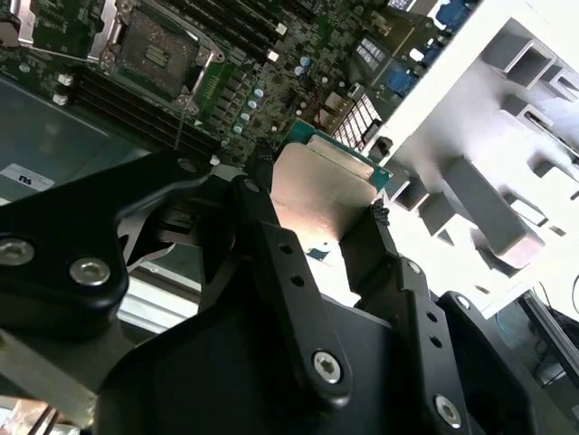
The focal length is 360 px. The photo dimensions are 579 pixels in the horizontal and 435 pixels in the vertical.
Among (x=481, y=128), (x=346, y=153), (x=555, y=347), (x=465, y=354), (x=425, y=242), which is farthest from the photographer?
(x=555, y=347)

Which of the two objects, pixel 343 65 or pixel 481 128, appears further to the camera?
pixel 481 128

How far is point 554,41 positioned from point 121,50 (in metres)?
0.381

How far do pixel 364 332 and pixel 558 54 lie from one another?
37.2 centimetres

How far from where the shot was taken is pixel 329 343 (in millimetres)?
67

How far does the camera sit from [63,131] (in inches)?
13.04

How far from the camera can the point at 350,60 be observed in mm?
315

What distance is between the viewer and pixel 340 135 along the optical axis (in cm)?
29.5

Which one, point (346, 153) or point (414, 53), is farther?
point (414, 53)

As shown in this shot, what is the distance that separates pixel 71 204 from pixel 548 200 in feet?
1.558

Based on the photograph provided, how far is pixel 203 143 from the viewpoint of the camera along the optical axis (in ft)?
1.169

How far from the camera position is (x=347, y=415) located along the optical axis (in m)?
0.063

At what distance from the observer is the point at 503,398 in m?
0.085

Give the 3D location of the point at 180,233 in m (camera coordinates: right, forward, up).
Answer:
(-0.031, 0.104, -0.005)

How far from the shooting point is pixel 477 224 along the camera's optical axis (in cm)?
31.7

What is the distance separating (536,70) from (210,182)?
0.318m

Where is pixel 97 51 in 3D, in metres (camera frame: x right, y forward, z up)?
(-0.162, 0.301, 0.139)

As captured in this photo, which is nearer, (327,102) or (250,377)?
(250,377)

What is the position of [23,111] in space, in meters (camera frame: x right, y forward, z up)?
(-0.240, 0.321, 0.094)

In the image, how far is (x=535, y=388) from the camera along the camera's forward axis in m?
0.087

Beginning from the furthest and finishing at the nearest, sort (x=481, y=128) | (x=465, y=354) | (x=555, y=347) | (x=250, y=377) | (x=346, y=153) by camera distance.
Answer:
(x=555, y=347) > (x=481, y=128) > (x=346, y=153) > (x=465, y=354) > (x=250, y=377)

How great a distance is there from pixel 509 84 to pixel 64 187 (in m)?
0.385

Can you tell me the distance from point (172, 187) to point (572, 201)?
0.470 m
